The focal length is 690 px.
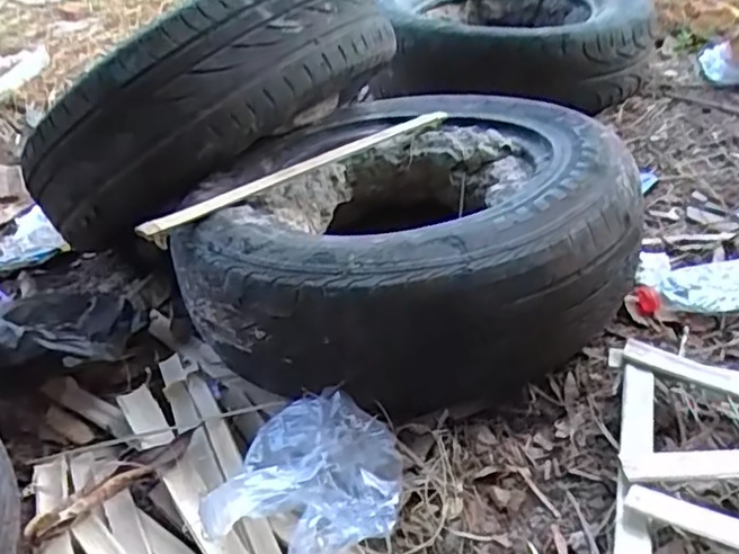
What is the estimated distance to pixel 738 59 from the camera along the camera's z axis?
1435 millimetres

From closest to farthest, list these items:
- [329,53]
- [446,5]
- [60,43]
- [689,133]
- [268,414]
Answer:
[268,414]
[329,53]
[689,133]
[446,5]
[60,43]

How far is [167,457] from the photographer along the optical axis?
2.319ft

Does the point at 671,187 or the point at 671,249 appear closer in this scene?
the point at 671,249

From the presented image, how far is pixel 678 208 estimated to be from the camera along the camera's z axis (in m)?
1.06

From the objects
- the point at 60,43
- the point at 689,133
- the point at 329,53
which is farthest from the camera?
the point at 60,43

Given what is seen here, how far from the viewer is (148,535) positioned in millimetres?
674

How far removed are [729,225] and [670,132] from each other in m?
0.34

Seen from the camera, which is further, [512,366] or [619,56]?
[619,56]

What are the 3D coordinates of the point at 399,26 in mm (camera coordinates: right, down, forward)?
(65, -543, 1498)

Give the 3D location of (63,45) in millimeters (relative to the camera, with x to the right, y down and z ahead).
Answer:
(-925, -700, 2092)

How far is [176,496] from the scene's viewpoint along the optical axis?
672 millimetres

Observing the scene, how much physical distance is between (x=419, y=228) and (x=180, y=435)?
0.33 meters

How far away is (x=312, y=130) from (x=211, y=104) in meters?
0.26

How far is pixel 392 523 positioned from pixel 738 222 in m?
0.73

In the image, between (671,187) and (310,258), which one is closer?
(310,258)

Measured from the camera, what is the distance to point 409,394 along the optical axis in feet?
2.46

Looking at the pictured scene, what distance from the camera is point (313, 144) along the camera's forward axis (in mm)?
1058

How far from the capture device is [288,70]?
0.91 m

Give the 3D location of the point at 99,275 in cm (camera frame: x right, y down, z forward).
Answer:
(-45.8, -0.3, 117.4)

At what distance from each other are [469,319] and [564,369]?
0.510 ft

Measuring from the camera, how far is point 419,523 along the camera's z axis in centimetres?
65.5

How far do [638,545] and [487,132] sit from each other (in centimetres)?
61.5
